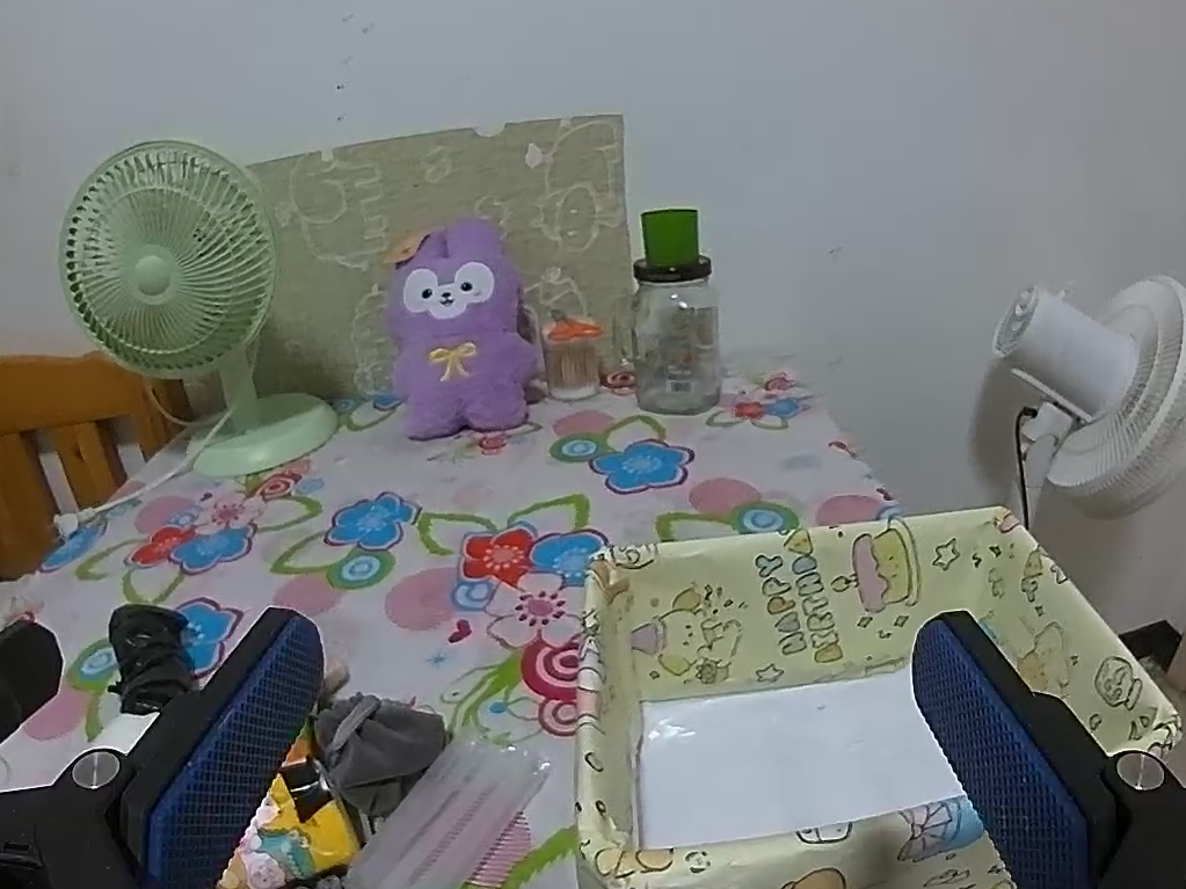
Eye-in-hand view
In this photo, the way the green desk fan must go, left or right, to reach the purple plush rabbit is right.
The vertical direction in the picture that takes the purple plush rabbit to the yellow cartoon-print box at (810, 604) is down.
Carrying the purple plush rabbit to the yellow cartoon-print box at (810, 604) means a horizontal move to the right in the frame.
